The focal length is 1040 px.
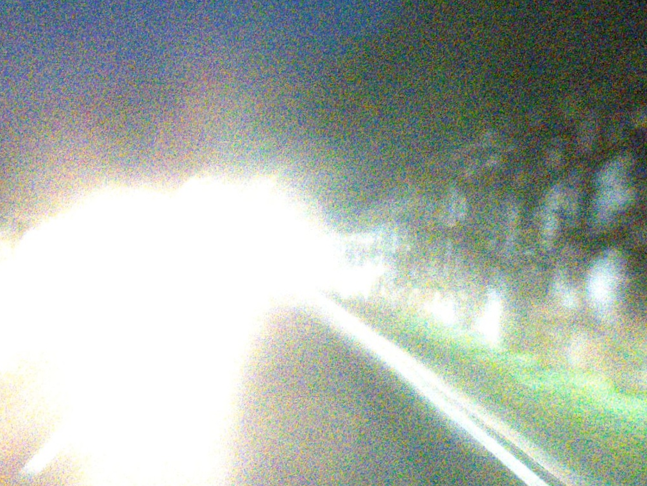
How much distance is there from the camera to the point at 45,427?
832 centimetres

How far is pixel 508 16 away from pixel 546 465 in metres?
20.4

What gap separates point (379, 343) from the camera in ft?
53.1

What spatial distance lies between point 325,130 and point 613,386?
54075mm

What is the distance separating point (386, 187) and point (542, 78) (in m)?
4.91

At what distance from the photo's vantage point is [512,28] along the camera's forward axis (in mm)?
27034

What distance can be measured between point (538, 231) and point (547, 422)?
440 centimetres

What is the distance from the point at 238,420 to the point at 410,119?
125 feet

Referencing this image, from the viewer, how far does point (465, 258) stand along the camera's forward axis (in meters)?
16.6

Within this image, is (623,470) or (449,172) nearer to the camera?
(623,470)

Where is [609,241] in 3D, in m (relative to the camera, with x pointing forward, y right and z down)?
(10.69, 2.92, -0.02)

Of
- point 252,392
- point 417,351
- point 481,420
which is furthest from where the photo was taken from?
point 417,351

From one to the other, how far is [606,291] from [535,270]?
286 cm

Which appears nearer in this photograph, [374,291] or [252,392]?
[252,392]

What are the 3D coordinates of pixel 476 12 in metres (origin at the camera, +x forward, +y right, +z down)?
(29.16, 4.29, -6.14)

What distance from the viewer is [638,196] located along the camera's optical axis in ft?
31.3

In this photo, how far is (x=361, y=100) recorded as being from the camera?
49855 mm

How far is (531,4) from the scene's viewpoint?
989 inches

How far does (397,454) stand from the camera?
7545 mm

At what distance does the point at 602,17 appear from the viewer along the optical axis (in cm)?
2242

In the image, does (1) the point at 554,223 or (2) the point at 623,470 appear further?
(1) the point at 554,223

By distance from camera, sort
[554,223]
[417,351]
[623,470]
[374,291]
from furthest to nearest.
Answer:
[374,291] → [417,351] → [554,223] → [623,470]

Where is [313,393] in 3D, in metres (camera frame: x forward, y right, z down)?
(10.59, -0.11, 1.46)
